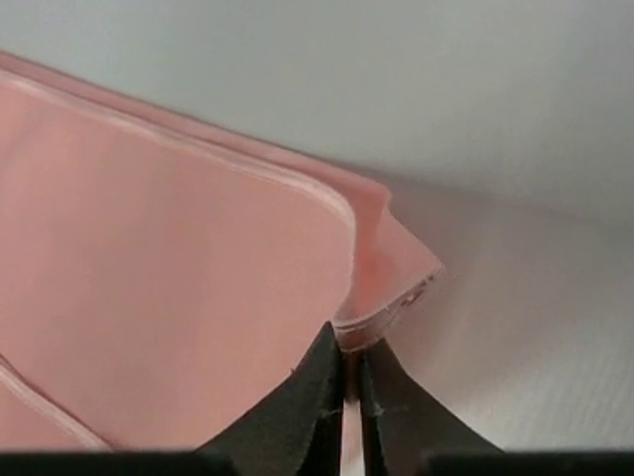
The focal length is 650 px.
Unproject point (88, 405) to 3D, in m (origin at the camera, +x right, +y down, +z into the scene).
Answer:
(-0.116, 0.086, 0.336)

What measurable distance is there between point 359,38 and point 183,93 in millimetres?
94

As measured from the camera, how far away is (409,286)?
228mm

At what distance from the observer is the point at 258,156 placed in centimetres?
27.6

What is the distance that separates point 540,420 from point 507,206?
7.1cm

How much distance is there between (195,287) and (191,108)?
3.17 inches

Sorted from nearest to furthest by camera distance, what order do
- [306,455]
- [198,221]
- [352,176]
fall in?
1. [306,455]
2. [352,176]
3. [198,221]

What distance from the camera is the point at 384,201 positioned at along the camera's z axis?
0.239 meters

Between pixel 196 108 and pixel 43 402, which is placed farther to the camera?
pixel 43 402

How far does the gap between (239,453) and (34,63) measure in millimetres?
343

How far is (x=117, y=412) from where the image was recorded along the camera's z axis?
324 millimetres

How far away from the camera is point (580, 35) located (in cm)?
20.1

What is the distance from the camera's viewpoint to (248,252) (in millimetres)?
277

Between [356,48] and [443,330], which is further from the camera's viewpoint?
[356,48]

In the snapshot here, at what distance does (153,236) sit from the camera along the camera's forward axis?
0.310m

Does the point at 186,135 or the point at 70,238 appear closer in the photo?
the point at 186,135

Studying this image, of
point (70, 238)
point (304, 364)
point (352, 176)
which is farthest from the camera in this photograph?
point (70, 238)

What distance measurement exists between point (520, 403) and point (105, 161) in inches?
9.05

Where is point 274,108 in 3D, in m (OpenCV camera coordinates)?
(-0.017, -0.053, 0.270)

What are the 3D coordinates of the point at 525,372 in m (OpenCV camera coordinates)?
(0.069, 0.044, 0.209)

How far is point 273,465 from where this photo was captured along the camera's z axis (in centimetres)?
7.6

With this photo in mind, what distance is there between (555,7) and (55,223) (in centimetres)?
26.9

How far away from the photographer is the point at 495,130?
0.217 metres
